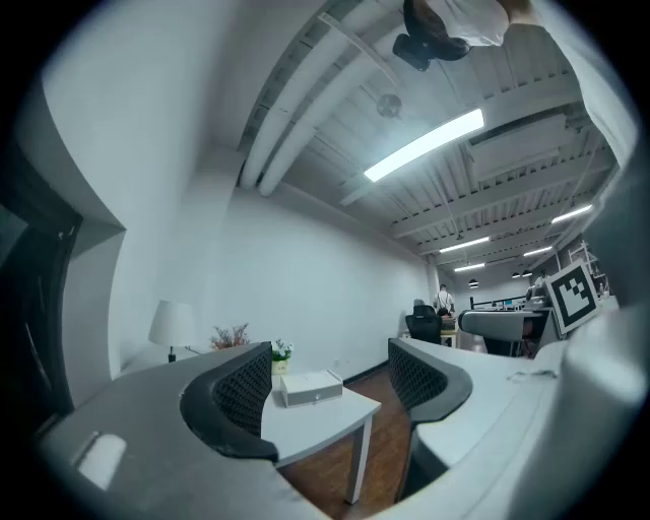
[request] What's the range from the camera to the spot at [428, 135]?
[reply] 0.9 metres
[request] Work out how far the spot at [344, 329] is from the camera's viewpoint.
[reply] 1.9 metres
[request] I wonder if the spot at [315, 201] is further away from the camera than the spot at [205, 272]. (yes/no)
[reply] yes
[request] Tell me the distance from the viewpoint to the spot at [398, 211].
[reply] 2.7 metres
